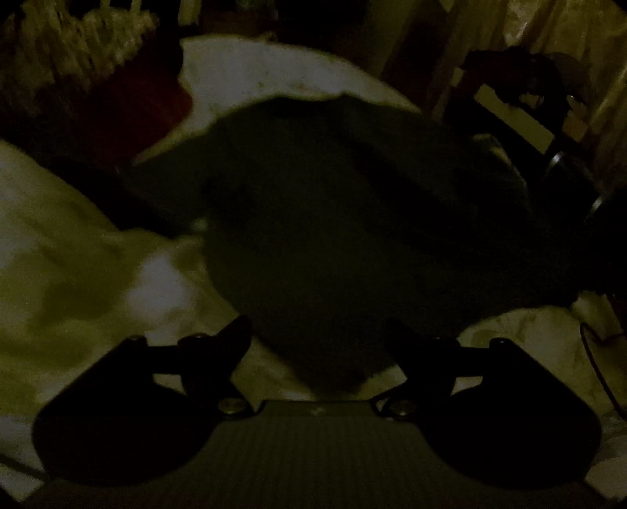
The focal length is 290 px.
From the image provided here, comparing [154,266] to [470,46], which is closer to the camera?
[154,266]

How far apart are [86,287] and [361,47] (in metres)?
2.248

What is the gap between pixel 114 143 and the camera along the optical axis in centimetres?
33.0

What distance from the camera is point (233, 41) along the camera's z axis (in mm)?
760

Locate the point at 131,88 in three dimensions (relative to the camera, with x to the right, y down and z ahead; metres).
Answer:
(-0.303, -0.260, 0.334)

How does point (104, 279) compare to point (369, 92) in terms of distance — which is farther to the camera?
point (369, 92)

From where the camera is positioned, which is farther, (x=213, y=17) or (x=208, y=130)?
(x=213, y=17)

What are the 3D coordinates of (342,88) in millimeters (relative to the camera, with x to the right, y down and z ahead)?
(53, -417, 660)

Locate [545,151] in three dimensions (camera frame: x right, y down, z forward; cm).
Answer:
(83.0, -37.1, 79.5)

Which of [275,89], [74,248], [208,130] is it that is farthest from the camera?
[275,89]

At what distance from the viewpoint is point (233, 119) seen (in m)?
0.447

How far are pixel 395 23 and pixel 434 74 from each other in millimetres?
515

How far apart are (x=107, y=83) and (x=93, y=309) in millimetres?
391

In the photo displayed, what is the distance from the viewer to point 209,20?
1172 millimetres

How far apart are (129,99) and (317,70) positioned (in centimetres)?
55.5

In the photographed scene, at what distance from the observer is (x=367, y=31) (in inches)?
64.97

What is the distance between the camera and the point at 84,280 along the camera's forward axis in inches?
4.66

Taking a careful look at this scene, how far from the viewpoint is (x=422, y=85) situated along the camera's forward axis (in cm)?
171.4

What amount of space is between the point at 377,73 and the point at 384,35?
0.337 m

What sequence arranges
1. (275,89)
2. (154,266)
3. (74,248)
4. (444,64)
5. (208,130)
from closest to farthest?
(74,248) → (154,266) → (208,130) → (275,89) → (444,64)

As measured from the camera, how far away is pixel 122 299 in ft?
0.477

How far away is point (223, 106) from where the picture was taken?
0.526 meters

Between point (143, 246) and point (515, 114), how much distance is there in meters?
1.244
